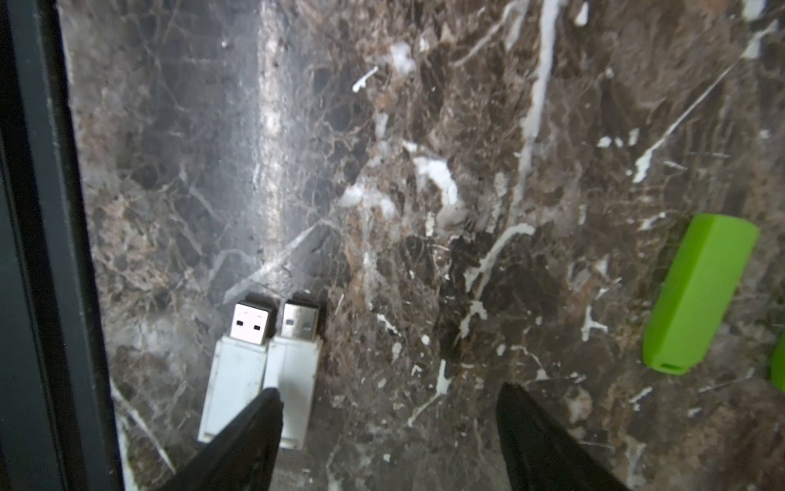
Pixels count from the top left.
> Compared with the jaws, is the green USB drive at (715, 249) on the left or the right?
right
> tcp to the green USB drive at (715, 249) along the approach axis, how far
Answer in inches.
1.0
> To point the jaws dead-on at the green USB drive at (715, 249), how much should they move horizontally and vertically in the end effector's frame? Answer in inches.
4.5 right and 1.7 up
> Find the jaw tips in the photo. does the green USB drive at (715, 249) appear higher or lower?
higher
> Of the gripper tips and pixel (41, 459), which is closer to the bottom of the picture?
pixel (41, 459)
